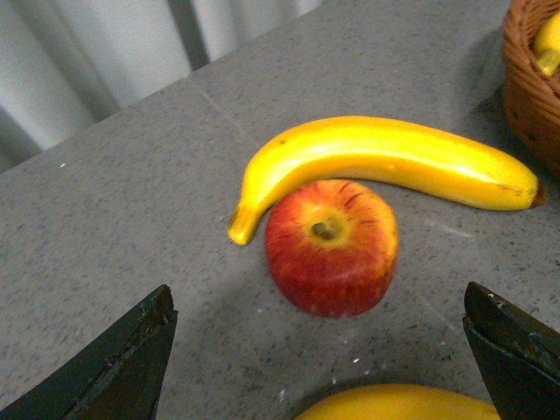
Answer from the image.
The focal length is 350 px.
- the apple basket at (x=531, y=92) along-axis offset from the fingertips: 0.130 meters
- the banana at (x=432, y=161) left or right of hand: right
- left/right shift for the apple basket: right by 0.136 meters
